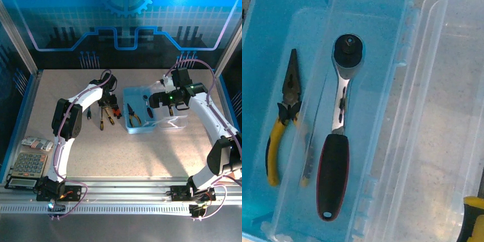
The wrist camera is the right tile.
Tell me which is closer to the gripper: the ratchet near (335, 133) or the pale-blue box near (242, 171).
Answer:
the ratchet
